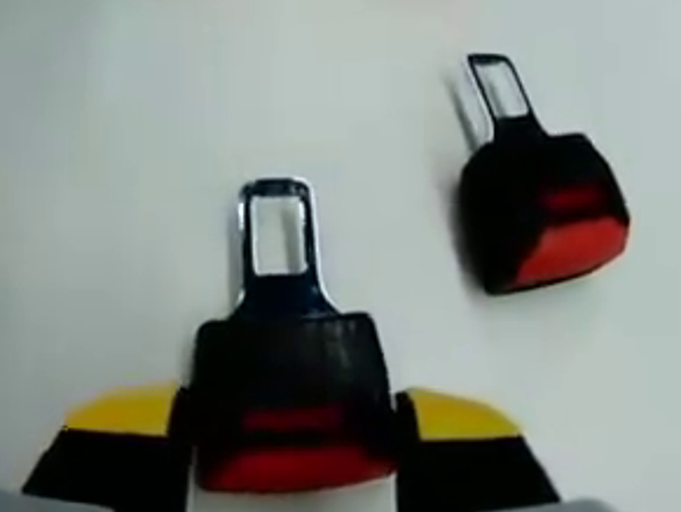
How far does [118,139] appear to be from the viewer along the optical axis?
0.491ft

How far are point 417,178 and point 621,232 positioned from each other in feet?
0.234

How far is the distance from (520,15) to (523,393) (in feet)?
0.529

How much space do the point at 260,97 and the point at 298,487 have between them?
12.5 cm

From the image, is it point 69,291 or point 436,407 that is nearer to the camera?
point 436,407

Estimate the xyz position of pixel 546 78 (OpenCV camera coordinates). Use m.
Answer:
(0.089, -0.071, 0.187)

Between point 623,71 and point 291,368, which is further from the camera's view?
point 623,71

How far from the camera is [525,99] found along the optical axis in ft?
0.565

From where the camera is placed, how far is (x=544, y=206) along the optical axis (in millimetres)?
134

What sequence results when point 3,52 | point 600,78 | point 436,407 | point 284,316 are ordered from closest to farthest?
point 436,407, point 284,316, point 3,52, point 600,78

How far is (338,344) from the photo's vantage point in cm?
12.6

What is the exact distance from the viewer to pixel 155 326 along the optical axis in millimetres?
135

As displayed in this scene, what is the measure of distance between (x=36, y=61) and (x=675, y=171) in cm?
27.5

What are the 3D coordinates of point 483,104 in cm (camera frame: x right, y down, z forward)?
(5.3, -5.3, 16.8)

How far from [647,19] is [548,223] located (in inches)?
7.35

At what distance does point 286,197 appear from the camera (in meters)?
0.151

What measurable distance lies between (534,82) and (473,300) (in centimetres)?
9.7

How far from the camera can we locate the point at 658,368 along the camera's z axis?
157 mm

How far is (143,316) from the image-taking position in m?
0.135

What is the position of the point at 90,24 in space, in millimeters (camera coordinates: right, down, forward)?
(-98, -90, 162)

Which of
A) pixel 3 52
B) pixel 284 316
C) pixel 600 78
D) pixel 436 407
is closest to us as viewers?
pixel 436 407

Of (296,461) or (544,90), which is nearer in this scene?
(296,461)

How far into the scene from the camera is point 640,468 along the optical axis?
145mm
